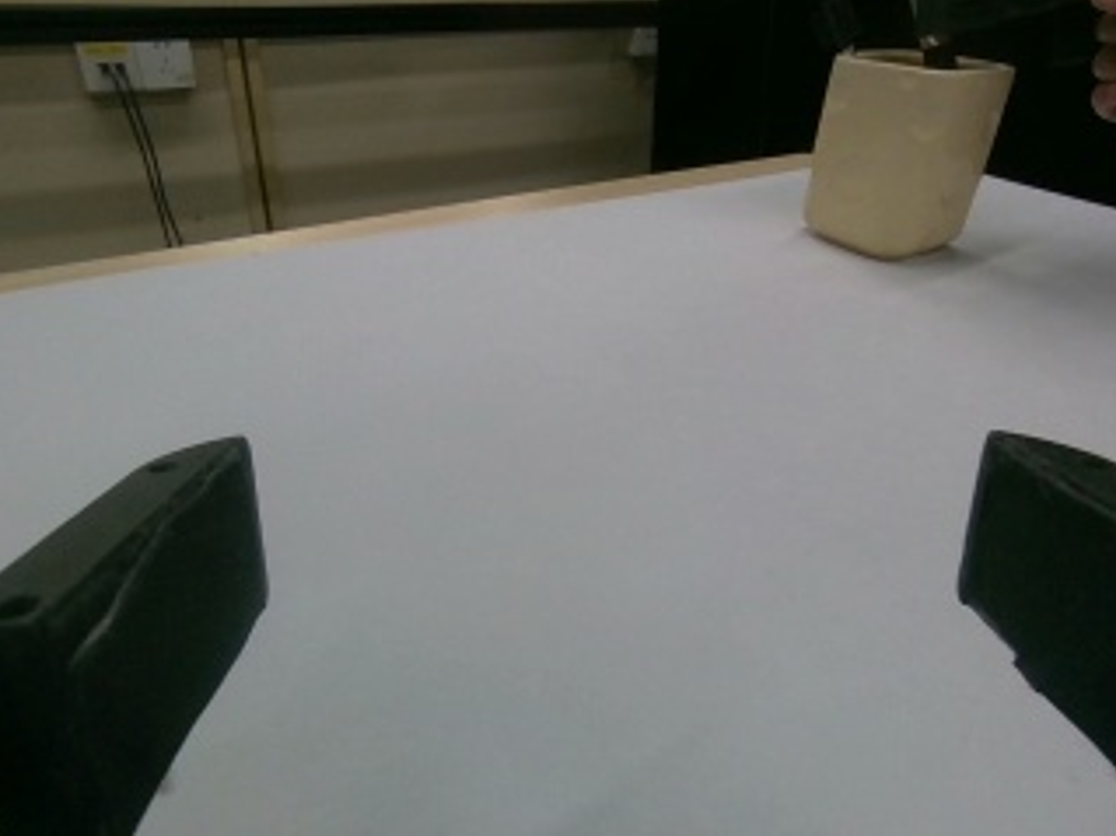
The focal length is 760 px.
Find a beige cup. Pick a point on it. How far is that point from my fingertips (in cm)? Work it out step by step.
Where the fingertips would meet: at (600, 467), depth ≈ 11.4 cm
Beige cup: at (907, 124), depth ≈ 42.2 cm
Forward = object depth − fingertip depth = 42.2 − 11.4 = 30.8 cm
Right of the fingertips ≈ 19.8 cm
Down from the fingertips ≈ -17.1 cm
Straight-line distance = √(forward² + right² + down²) = √(30.8² + 19.8² + (-17.1)²) = 40.4 cm
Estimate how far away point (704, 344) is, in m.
0.364
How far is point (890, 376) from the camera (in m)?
0.343
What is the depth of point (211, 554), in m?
0.081
